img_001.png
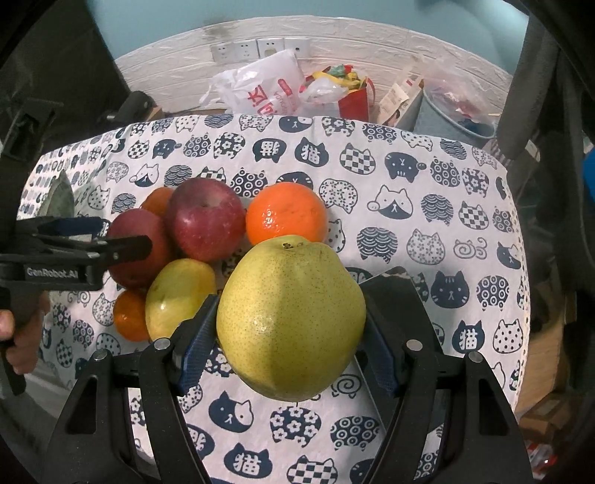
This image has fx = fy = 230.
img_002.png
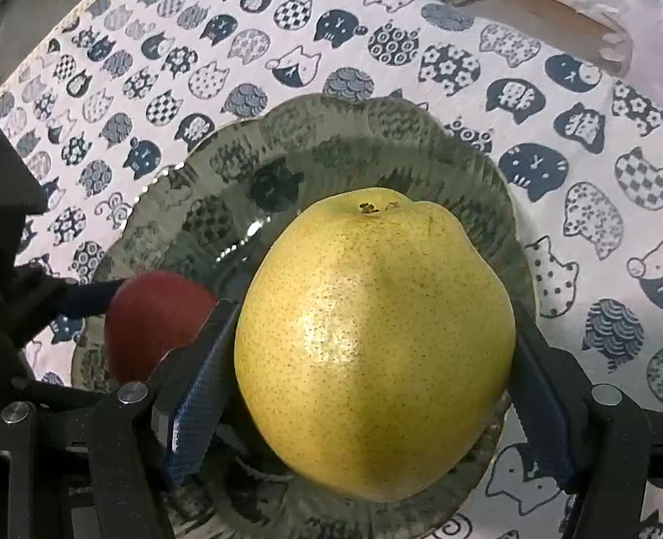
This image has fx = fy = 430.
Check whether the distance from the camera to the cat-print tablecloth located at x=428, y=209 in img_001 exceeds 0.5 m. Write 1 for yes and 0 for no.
0

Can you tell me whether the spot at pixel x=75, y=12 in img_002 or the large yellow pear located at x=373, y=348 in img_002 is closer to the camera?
That's the large yellow pear located at x=373, y=348 in img_002.

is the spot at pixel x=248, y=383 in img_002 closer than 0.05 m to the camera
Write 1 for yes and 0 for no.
0

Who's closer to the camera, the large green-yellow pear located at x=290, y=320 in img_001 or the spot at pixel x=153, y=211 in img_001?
The large green-yellow pear located at x=290, y=320 in img_001 is closer to the camera.

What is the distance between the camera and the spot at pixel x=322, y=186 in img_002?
About 0.265 m.

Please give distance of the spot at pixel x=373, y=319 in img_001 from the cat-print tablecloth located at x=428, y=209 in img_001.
~0.176 m

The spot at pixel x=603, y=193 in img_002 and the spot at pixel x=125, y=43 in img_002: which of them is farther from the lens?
The spot at pixel x=125, y=43 in img_002, by depth.

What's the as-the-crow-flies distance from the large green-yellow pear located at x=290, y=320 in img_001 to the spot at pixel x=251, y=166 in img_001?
Looks like 0.203 m.

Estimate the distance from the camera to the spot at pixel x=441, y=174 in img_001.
0.207 m.

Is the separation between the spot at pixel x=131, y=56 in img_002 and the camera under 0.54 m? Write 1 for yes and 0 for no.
1

